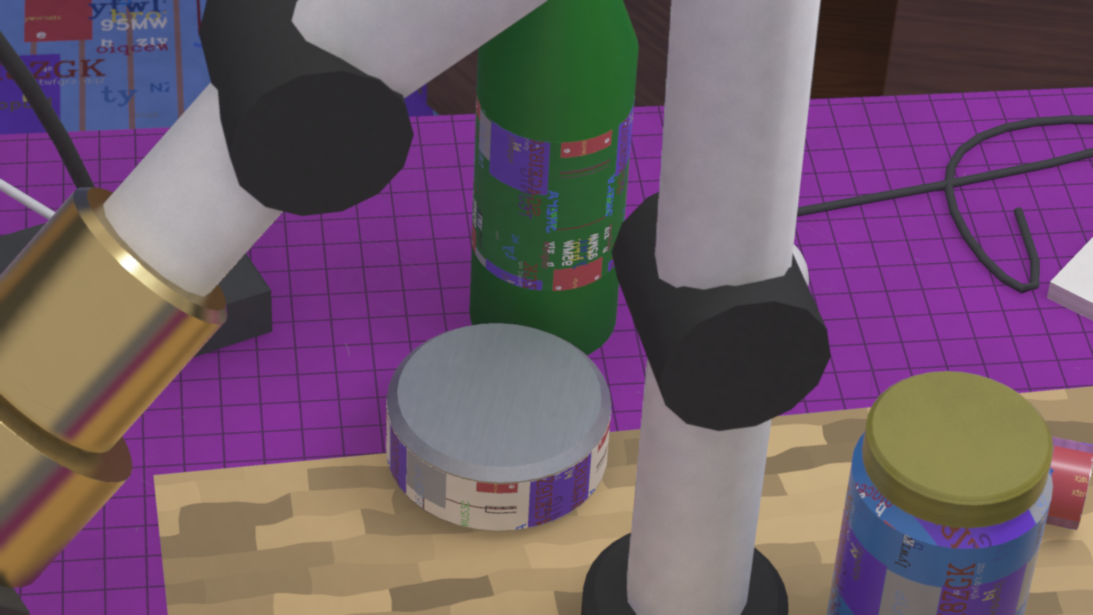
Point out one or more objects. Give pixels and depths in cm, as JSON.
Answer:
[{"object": "can", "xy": [497, 427], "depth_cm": 107.7}]

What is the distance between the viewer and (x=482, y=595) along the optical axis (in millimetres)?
1062

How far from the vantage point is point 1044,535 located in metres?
1.10

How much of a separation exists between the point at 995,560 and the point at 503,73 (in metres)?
0.26

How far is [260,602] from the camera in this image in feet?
3.46

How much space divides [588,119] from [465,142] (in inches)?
7.44

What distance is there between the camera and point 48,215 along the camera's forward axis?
1.14 m

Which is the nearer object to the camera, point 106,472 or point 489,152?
point 106,472

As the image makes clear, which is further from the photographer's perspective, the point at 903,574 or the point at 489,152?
the point at 489,152

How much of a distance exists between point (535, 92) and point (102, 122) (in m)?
1.59

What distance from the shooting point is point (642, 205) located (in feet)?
3.05

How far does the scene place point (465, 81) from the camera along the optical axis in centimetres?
255.7

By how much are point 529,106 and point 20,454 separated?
10.77 inches

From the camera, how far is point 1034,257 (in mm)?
1207

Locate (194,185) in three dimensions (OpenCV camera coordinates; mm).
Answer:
(-106, -37, 872)

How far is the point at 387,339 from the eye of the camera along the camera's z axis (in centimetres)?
116.0

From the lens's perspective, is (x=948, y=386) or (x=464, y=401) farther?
(x=464, y=401)

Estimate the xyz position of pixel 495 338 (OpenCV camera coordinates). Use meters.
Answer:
(-0.020, 0.012, 1.112)
